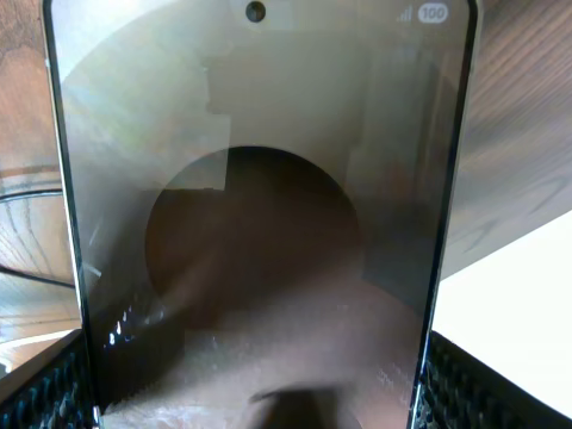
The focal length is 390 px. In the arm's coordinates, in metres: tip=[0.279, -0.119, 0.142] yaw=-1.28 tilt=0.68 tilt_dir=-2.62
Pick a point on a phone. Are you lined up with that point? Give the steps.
Phone: at (259, 114)
Where the gripper would land if it went straight down: (260, 351)
Error right in the image: about 0.006 m
Error up in the image: about 0.042 m
Image right, in the arm's axes = (cos(yaw), sin(yaw)) = (cos(-1.28), sin(-1.28)) = (0.287, -0.958)
Image up, in the arm's axes = (-sin(yaw), cos(yaw)) = (0.958, 0.287)
Move = error right * image right + error up * image up = 0.006 * (0.287, -0.958) + 0.042 * (0.958, 0.287) = (0.042, 0.006) m
Target = tip + move = (0.279, -0.119) + (0.042, 0.006) = (0.321, -0.113) m
Distance to move = sqrt(0.042^2 + 0.006^2) = 0.042 m
Lined up (within 0.02 m)? 0.042 >= 0.02, so no
